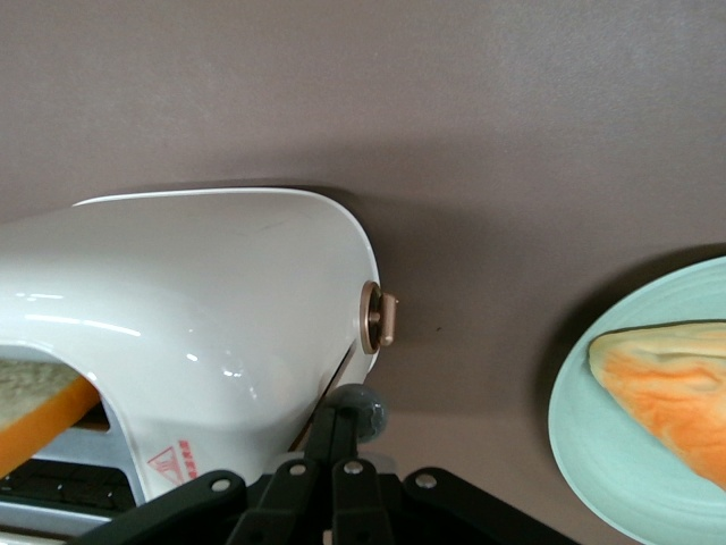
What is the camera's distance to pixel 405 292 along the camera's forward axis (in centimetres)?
27.4

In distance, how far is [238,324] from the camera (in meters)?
0.134

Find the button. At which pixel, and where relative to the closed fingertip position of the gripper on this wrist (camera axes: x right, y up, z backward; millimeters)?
(361, 412), offset (7, 4, 1)

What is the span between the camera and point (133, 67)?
0.865ft

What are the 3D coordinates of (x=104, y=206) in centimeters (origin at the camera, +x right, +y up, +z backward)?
(-14.4, 3.7, -23.8)

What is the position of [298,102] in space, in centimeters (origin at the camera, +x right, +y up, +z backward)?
(-3.9, 9.7, -24.8)

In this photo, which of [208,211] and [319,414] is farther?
[208,211]

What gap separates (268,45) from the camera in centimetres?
24.2

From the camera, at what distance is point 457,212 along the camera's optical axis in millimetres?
250

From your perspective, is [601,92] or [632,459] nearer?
[601,92]

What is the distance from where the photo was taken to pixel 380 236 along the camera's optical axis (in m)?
0.265

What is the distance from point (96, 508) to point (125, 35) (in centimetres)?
25.3

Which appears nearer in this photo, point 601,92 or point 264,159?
point 601,92

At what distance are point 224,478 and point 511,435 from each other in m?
0.236

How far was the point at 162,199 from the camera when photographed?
25.2 cm

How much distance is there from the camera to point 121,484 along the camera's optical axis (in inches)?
7.18

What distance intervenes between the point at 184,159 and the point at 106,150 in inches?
2.32

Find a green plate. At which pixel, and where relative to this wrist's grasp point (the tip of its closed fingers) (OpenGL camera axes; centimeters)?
(601, 454), offset (15.7, -6.1, -11.8)

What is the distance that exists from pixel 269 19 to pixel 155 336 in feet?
0.630
